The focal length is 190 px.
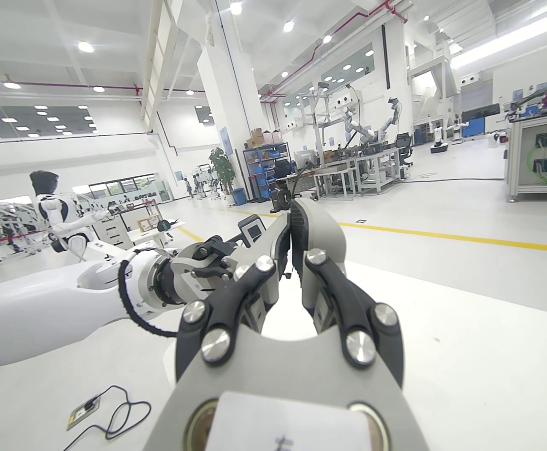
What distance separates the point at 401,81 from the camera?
5345 millimetres

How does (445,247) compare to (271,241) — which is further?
(445,247)

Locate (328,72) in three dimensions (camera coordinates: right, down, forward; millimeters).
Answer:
(1323, -4770, 6549)

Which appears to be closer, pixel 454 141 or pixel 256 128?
pixel 256 128

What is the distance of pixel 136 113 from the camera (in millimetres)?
6590

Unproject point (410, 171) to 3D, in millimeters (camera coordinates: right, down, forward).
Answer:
(3084, -997, 4839)

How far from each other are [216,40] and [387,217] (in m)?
5.20

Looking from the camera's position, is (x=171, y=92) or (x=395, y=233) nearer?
(x=395, y=233)

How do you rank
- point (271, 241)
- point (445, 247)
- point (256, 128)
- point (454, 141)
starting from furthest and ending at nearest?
point (454, 141) > point (256, 128) > point (445, 247) > point (271, 241)

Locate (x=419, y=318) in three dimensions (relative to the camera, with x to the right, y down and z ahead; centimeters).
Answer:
(29.6, 24.6, 43.5)

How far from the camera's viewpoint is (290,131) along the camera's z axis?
21.765 ft

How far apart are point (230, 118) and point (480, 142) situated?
7187 mm

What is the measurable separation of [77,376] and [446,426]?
7.020 ft

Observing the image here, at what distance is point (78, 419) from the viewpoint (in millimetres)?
1005

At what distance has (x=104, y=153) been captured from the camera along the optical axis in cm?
604.1

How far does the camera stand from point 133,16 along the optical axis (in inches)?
163.30

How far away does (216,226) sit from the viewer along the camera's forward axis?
4101 mm

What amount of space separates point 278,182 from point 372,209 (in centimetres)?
222.1

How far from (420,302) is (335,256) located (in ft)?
1.69

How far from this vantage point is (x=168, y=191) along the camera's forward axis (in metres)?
6.95

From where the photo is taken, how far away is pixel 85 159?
5.80 metres

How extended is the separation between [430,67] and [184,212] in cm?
840.6

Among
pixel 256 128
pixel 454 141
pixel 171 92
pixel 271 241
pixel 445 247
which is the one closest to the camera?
pixel 271 241
